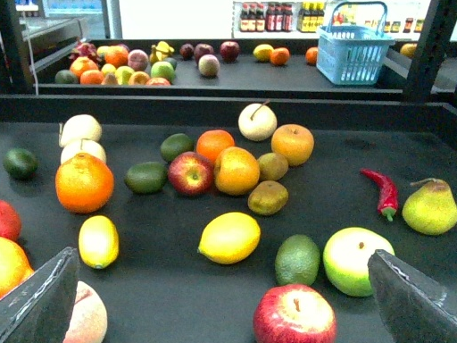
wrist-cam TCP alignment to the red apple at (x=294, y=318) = 9.3 centimetres right, 22.4 centimetres down
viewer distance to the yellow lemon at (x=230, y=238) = 49.9 centimetres
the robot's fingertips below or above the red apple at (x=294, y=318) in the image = above
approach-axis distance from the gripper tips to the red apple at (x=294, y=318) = 16.1 centimetres
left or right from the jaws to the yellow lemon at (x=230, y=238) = right
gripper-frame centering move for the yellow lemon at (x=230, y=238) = 4.5 centimetres right, 24.8 centimetres down
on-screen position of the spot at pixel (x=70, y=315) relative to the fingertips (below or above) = below
